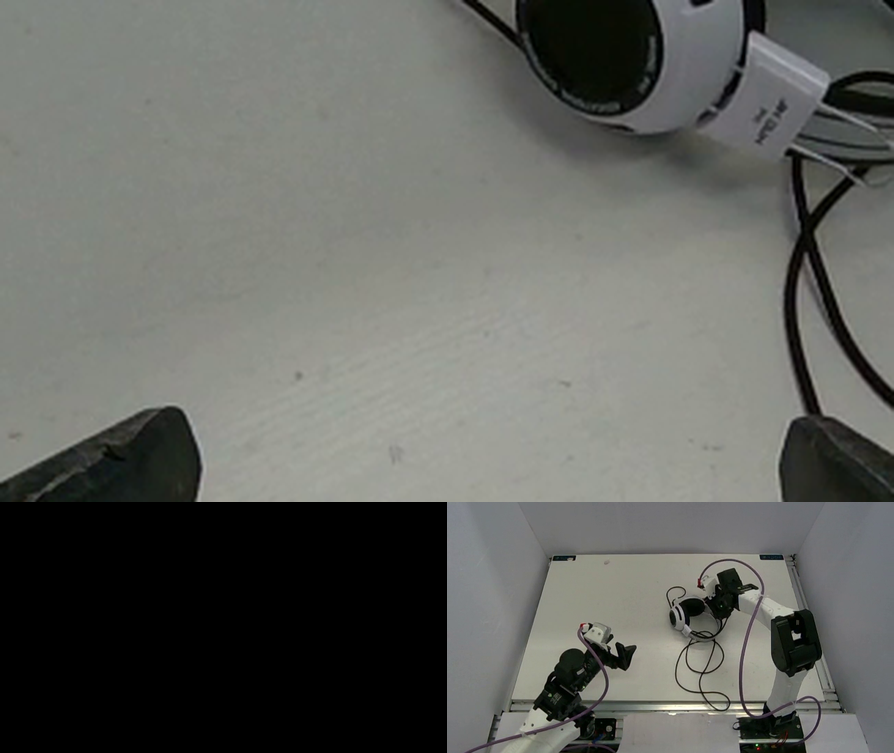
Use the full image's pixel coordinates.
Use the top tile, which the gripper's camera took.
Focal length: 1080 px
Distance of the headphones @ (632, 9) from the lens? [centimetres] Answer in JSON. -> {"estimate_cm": 37.5}
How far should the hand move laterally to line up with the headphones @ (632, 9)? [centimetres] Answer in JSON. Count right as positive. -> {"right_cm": 4.2}
